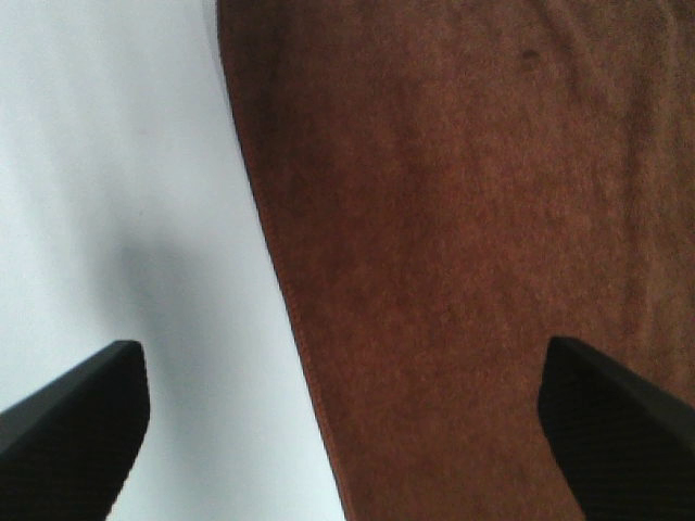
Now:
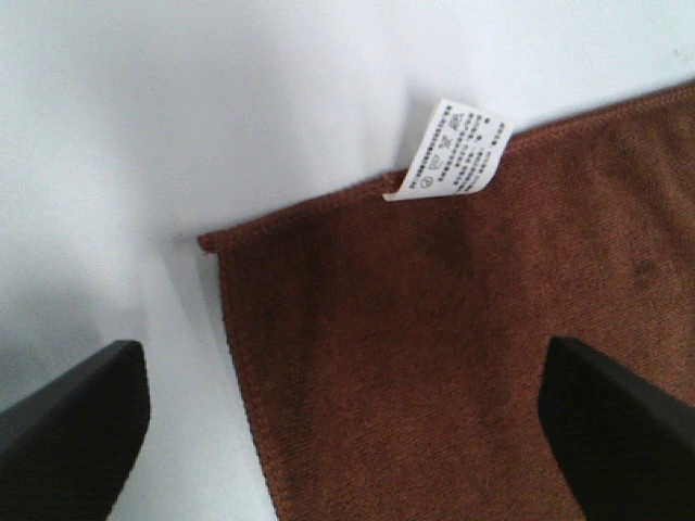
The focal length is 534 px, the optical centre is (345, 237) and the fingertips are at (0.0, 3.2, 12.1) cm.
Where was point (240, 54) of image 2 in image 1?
out of view
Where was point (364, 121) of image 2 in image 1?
out of view
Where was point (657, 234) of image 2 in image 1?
[540, 30]
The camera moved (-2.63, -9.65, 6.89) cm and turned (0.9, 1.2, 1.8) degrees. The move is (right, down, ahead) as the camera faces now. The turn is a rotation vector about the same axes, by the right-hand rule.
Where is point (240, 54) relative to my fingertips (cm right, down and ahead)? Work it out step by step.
In image 1: out of view, so can't triangulate
Estimated depth ~ 14.9 cm
Right of the camera = (x - centre x) * depth / focal length = (240 - 345) * 14.9 / 534 = -2.9 cm
Down from the camera = (y - centre y) * depth / focal length = (54 - 237) * 14.9 / 534 = -5.1 cm
Offset = (right, down, depth) - fingertips = (-2.9, -5.1, 14.9) - (0.0, 3.2, 12.1) = (-2.9, -8.3, 2.8) cm
Is that point where the fingertips would close? no
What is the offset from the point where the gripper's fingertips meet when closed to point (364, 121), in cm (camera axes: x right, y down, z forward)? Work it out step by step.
In image 1: out of view, so can't triangulate
Estimated depth ~ 16.0 cm
Right of the camera = (x - centre x) * depth / focal length = (364 - 345) * 16.0 / 534 = 0.6 cm
Down from the camera = (y - centre y) * depth / focal length = (121 - 237) * 16.0 / 534 = -3.5 cm
Offset = (right, down, depth) - fingertips = (0.6, -3.5, 16.0) - (0.0, 3.2, 12.1) = (0.6, -6.7, 3.9) cm
Is that point where the fingertips would close? no
